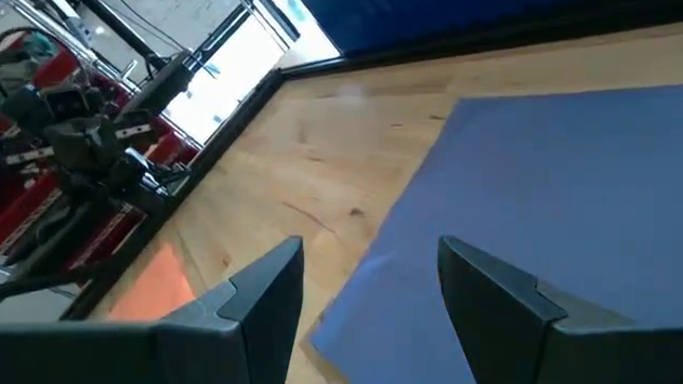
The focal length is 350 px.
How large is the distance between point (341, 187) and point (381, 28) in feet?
0.850

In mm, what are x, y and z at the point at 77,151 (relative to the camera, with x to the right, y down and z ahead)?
(-338, -51, 447)

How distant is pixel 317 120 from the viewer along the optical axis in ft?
1.650

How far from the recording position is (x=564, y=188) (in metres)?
0.208

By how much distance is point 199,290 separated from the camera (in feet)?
1.339

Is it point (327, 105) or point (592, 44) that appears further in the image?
point (327, 105)

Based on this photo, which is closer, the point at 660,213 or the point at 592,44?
the point at 660,213

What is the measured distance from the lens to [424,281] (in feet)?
0.750

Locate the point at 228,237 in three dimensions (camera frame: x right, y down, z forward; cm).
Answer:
(-14.4, 5.8, 45.1)

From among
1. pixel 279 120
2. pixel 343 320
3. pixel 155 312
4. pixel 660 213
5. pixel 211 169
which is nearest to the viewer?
pixel 660 213

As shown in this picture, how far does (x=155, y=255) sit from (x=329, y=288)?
1.406ft

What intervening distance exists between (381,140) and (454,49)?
13.0 centimetres

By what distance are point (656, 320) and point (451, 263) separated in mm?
121

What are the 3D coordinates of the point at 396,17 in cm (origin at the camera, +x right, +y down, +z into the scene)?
(7.1, -22.2, 44.6)

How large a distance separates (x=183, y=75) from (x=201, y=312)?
1157mm

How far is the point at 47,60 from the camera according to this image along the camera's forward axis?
2.085 meters

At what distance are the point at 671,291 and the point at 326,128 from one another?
0.381 meters

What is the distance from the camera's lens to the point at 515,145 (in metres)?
0.251

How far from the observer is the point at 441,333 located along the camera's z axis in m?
0.201

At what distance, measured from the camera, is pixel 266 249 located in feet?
1.230

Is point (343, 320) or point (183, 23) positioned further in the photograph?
point (183, 23)

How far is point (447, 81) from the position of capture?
1.175ft

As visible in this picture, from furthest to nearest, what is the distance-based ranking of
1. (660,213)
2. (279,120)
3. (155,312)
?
(279,120)
(155,312)
(660,213)
